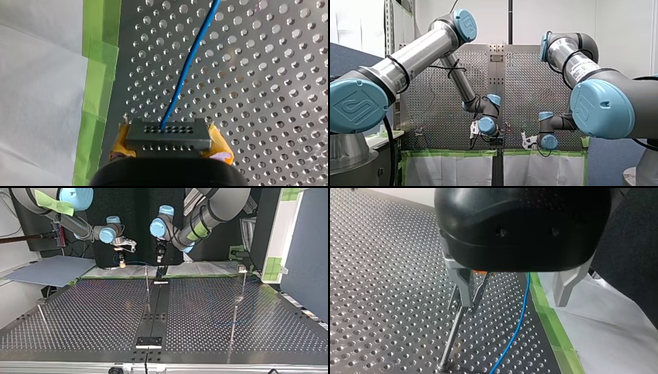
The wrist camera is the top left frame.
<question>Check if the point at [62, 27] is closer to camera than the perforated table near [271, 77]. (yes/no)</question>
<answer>No.</answer>
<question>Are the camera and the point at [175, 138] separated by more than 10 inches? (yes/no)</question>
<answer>No.</answer>
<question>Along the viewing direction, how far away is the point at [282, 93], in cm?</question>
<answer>26.2</answer>
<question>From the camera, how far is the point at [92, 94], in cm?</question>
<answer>33.1</answer>
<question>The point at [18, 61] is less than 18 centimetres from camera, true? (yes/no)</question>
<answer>No.</answer>
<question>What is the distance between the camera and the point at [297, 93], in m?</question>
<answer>0.259</answer>
